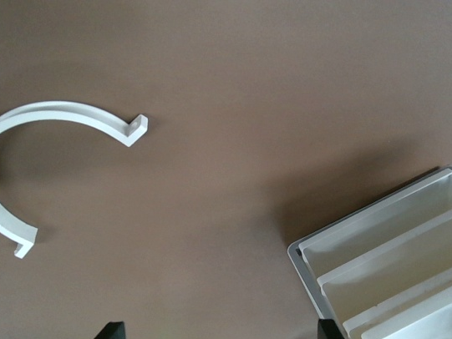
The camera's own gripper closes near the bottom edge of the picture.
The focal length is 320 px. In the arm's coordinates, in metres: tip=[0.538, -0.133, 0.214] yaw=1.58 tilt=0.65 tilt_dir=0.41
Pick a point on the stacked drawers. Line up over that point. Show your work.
Stacked drawers: pixel (408, 251)
Going straight down, the gripper lands at: (170, 134)
Gap right in the picture: about 0.272 m
Gap up in the picture: about -0.167 m
Picture right, in the arm's axes = (cos(yaw), sin(yaw)) = (cos(1.58), sin(1.58)) = (-0.009, 1.000)
Picture up, in the arm's axes = (-sin(yaw), cos(yaw)) = (-1.000, -0.009)
Move = gap right * picture right + gap up * picture up = 0.272 * (-0.009, 1.000) + (-0.167) * (-1.000, -0.009) = (0.165, 0.274) m
Target = tip + move = (0.538, -0.133) + (0.165, 0.274) = (0.703, 0.141) m
Distance to move = sqrt(0.165^2 + 0.274^2) = 0.320 m
Lined up to begin with (within 0.02 m)? 0.320 >= 0.02, so no
